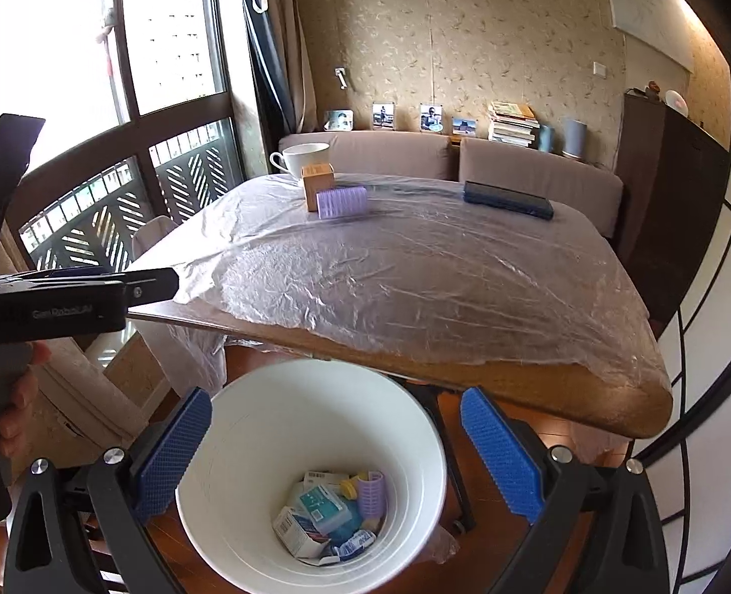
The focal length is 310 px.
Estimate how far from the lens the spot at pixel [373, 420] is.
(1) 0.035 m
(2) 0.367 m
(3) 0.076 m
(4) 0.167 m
2
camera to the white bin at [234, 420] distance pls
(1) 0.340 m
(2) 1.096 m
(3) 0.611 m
1
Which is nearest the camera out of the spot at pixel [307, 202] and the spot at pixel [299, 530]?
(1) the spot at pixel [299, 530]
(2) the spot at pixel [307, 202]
1
